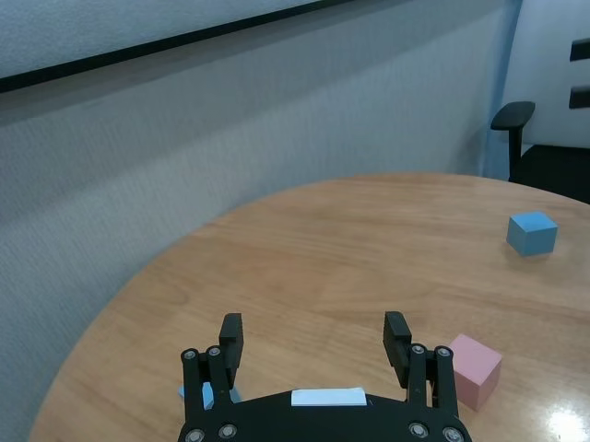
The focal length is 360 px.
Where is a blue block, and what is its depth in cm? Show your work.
Location: (531, 230)
Endpoints: (532, 212), (532, 254)
Size in the image = 254 - 212 = 42 px
Actual size ≈ 4.3 cm
Depth = focal length · actual size / size in the image = 360 · 4.3 / 42 = 36.9 cm
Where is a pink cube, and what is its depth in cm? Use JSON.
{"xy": [476, 363], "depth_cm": 24.0}
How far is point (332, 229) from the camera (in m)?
0.465
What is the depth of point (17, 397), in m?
0.422
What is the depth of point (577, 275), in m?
0.323
